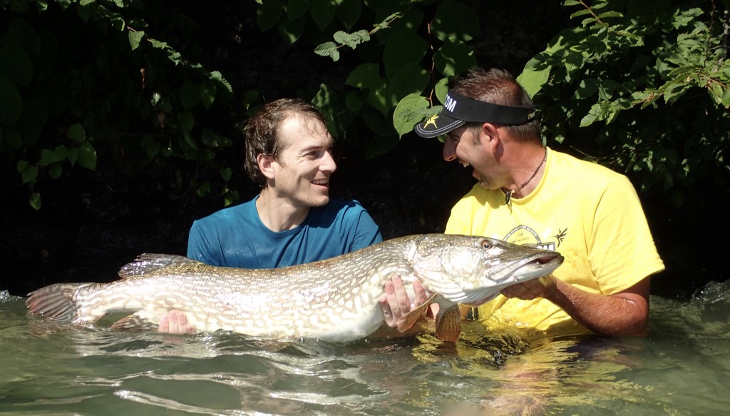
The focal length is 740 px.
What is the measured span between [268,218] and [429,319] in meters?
1.10

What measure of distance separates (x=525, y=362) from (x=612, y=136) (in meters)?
2.07

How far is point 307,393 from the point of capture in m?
3.04

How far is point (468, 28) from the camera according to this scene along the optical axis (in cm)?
491

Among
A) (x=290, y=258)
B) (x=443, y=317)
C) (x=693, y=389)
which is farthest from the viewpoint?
(x=290, y=258)

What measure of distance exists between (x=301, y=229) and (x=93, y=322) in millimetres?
1231

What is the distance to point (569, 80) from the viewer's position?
4.66m

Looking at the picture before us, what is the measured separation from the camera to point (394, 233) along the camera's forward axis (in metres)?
6.07

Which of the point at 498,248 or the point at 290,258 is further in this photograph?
the point at 290,258

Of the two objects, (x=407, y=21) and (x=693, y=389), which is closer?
(x=693, y=389)

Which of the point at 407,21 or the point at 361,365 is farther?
the point at 407,21

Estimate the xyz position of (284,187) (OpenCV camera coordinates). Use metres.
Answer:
(-0.46, -0.12, 4.23)

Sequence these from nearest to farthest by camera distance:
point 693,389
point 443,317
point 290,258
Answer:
1. point 693,389
2. point 443,317
3. point 290,258

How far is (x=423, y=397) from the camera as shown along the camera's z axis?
298 cm

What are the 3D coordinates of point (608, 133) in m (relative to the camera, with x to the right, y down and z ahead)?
(1.58, -0.48, 4.84)

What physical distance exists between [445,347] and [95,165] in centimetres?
282

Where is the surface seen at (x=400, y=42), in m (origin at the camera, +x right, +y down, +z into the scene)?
(0.23, -1.06, 4.75)

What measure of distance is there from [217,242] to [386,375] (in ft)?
4.91

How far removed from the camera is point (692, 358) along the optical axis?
3.50 meters

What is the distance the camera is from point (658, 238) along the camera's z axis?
5.89m

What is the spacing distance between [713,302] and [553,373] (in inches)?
84.5

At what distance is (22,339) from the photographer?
382cm

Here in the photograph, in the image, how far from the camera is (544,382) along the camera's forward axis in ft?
10.2
